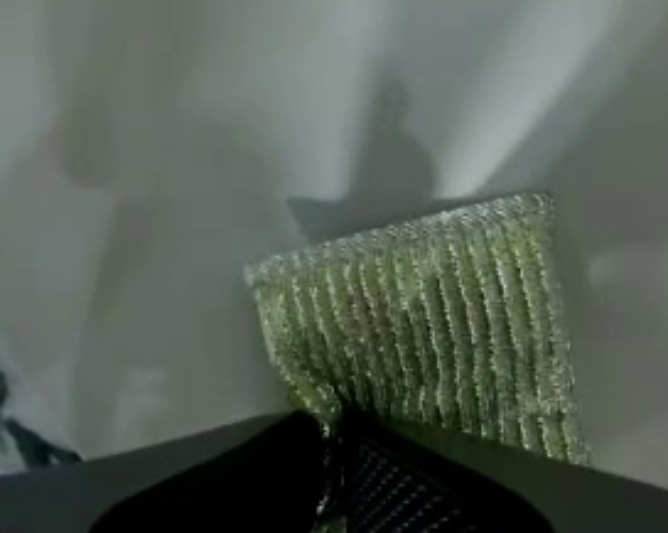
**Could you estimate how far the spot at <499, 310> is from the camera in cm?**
10.0 cm

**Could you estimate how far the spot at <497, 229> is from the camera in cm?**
10.0 cm

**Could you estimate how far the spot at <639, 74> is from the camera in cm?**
6.8 cm

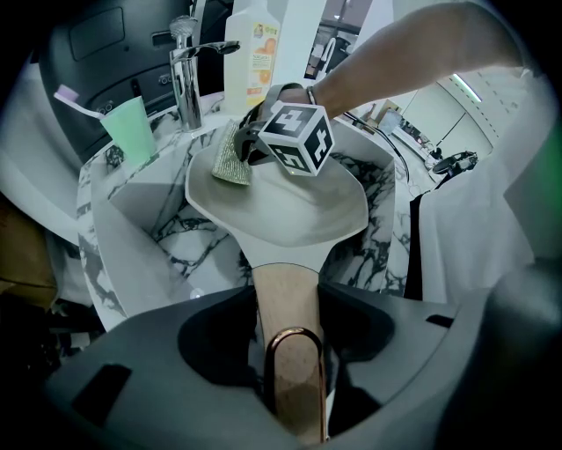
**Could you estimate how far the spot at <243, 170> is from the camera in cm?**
28.2 cm

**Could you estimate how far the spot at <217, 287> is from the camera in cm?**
20.8 cm

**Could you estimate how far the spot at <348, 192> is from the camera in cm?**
25.4 cm

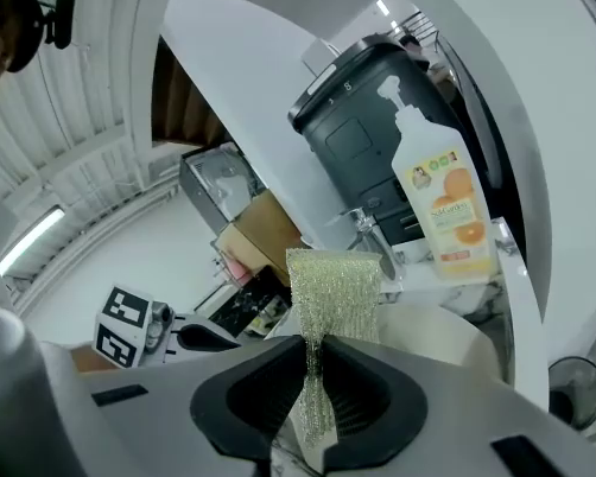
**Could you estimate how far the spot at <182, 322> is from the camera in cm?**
23.6 cm

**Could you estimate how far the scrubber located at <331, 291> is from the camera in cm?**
10.7 cm

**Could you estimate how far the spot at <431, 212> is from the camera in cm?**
20.4 cm

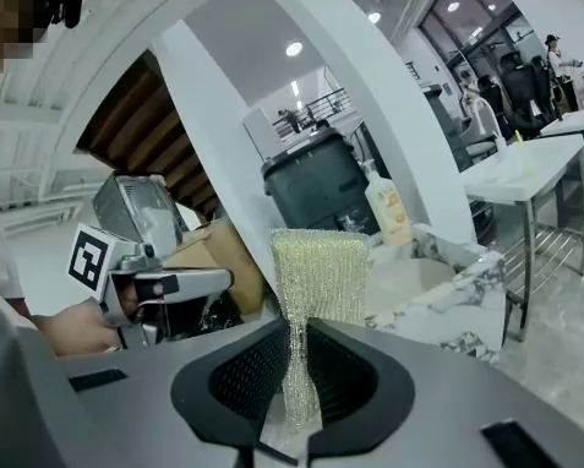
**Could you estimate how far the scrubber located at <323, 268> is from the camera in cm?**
11.0 cm

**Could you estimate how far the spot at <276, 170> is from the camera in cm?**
101.6 cm

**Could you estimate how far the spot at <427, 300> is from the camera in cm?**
27.5 cm

